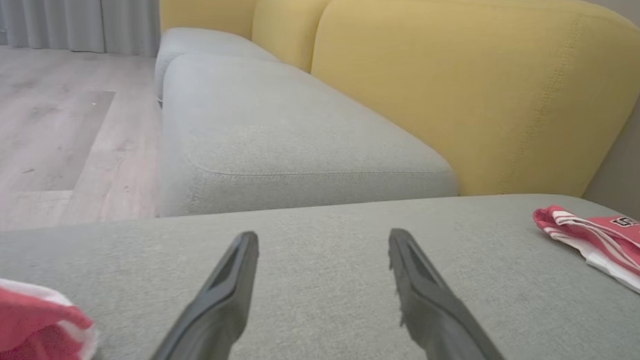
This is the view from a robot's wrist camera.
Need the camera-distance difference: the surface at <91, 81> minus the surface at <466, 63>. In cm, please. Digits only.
136.1
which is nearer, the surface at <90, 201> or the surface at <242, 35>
surface at <90, 201>
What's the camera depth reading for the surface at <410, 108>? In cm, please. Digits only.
92.1
